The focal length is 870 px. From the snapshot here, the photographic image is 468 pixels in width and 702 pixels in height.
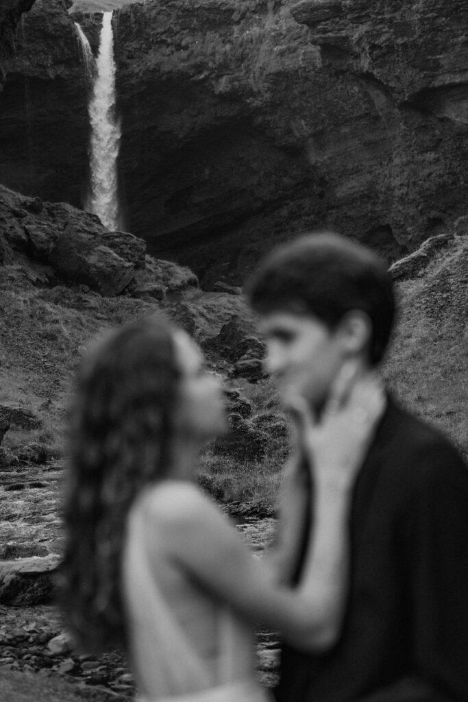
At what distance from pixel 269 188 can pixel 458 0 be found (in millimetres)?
14268

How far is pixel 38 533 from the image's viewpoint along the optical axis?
1249 cm

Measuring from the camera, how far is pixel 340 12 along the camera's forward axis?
153 ft

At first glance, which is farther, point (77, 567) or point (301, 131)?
point (301, 131)

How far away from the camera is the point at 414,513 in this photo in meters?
1.72

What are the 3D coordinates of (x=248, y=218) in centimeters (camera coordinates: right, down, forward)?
(86, -794, 5241)

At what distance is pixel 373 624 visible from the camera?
1748 millimetres

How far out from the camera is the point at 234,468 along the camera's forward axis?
1714 cm

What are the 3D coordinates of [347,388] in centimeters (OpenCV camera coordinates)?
(25, 8, 191)

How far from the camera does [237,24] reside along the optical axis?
51.6 meters

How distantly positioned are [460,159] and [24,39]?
25.4m

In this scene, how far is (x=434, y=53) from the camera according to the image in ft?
151

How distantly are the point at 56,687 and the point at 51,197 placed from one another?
48022mm

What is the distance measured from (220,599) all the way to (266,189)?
167 feet

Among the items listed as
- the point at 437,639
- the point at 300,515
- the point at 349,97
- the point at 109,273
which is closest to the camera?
the point at 437,639

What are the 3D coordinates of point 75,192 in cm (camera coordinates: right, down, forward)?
(-947, -940, 5209)

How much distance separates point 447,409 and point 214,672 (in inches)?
828

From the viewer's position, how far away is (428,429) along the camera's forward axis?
72.4 inches

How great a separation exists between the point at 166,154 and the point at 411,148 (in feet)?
47.3

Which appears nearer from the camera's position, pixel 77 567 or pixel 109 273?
pixel 77 567

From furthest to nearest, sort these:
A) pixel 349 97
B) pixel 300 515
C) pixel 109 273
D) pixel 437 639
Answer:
pixel 349 97
pixel 109 273
pixel 300 515
pixel 437 639

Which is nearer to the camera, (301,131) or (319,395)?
(319,395)

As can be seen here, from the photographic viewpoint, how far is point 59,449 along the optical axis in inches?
926
